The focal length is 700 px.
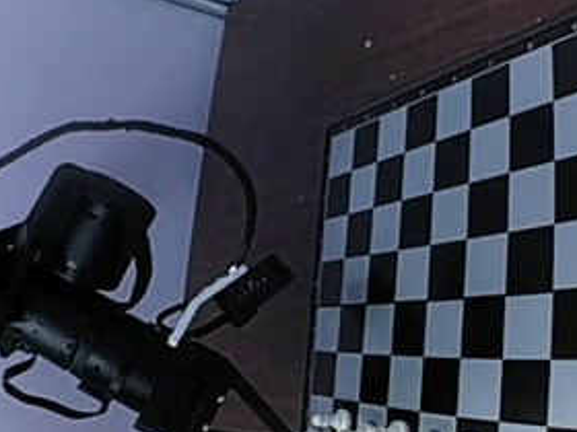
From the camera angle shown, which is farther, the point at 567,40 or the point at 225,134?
the point at 225,134

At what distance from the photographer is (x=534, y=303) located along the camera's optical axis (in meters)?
0.32

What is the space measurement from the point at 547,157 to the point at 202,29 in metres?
0.68

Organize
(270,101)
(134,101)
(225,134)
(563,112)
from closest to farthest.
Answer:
(563,112) < (270,101) < (225,134) < (134,101)

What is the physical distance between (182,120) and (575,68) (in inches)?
25.08

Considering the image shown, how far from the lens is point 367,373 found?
43.1 cm

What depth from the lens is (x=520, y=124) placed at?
0.35 meters

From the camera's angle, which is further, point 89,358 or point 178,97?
point 178,97

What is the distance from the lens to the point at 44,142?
775 mm

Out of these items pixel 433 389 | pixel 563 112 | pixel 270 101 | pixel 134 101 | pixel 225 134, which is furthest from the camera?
pixel 134 101

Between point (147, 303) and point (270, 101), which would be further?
point (147, 303)

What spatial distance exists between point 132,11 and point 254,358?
1.641 feet

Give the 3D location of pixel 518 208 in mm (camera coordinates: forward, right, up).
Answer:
(339, 115, 3)

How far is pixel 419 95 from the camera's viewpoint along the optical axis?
0.43 m

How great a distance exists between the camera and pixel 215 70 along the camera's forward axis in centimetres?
87.1

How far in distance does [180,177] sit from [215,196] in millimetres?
95

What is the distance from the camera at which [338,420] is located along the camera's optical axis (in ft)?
1.46

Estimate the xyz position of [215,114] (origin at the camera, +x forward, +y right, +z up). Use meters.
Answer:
(0.839, -0.089, 0.122)

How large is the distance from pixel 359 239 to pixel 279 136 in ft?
0.71

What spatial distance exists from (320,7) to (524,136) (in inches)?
13.37

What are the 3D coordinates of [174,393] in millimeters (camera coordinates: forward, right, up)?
(426, -72, -111)

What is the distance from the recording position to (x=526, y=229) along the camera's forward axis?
331 millimetres

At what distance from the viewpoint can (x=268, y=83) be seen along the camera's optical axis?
70.9cm
